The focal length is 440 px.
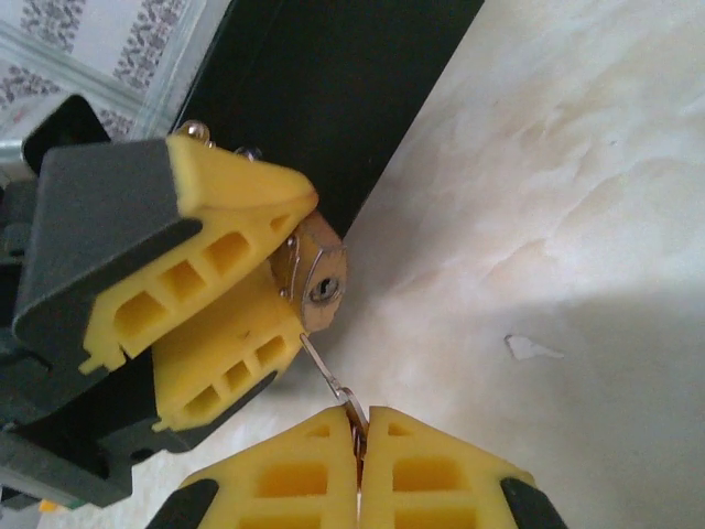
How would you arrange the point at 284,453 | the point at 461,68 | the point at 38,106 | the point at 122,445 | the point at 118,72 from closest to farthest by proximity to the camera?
the point at 284,453 → the point at 122,445 → the point at 38,106 → the point at 461,68 → the point at 118,72

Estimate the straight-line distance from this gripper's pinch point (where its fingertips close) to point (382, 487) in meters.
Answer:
0.03

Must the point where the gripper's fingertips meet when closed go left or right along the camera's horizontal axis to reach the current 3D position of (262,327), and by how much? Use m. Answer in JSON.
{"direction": "left", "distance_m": 0.026}

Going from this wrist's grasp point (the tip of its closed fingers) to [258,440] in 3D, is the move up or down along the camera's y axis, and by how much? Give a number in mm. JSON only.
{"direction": "down", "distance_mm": 46}

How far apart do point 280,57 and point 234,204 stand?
77mm

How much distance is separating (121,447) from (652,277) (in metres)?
0.14

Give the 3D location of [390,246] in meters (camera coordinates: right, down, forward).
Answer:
(0.015, -0.009, 0.173)

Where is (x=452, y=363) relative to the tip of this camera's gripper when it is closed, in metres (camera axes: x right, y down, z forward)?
(0.030, -0.007, 0.039)

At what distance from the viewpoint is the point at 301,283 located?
0.371 feet

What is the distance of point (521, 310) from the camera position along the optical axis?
0.12 metres

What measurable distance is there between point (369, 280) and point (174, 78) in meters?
0.72

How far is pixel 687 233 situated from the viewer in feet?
0.31

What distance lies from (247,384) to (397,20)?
139 mm

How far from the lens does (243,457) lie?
0.232 ft

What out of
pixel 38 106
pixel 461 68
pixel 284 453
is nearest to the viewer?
pixel 284 453

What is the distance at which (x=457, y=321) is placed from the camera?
13.6cm

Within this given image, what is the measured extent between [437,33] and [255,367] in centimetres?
14.6

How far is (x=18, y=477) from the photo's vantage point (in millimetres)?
99

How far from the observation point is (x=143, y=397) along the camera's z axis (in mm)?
116

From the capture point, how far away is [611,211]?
0.11 metres

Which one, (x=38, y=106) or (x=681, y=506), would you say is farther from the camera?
(x=38, y=106)

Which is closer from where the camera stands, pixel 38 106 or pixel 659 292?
pixel 659 292

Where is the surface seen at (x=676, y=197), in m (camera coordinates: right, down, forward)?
(0.074, -0.016, 0.098)

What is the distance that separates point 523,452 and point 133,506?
0.30m

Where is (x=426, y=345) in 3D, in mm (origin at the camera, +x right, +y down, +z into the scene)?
(24, 25, 142)

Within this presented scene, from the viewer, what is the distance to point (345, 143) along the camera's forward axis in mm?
177
